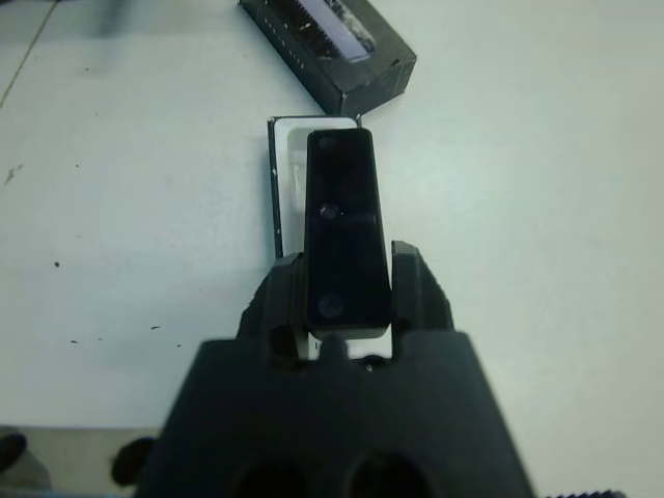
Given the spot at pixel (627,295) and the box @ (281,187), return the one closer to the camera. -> The box @ (281,187)
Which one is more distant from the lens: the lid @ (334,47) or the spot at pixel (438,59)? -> The spot at pixel (438,59)
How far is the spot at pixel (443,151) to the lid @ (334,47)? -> 8.5 cm
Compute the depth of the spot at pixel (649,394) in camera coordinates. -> 16.6 cm
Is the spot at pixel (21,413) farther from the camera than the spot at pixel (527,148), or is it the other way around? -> The spot at pixel (527,148)
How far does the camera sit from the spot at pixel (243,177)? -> 17.0 cm
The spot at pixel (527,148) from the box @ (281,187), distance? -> 16.0 cm
